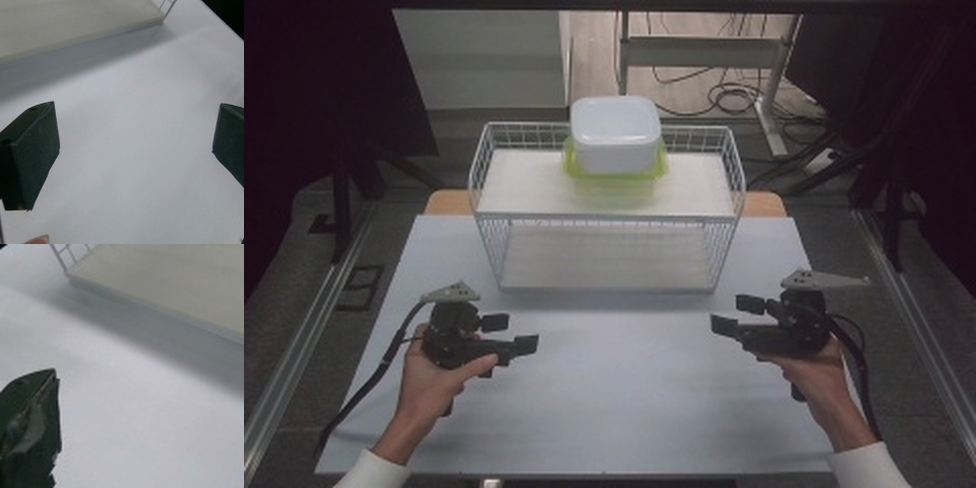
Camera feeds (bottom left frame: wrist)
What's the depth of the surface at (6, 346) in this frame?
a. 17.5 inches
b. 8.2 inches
a.

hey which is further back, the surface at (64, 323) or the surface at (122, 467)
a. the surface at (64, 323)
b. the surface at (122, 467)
a.

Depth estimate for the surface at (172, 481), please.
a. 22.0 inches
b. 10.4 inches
b.

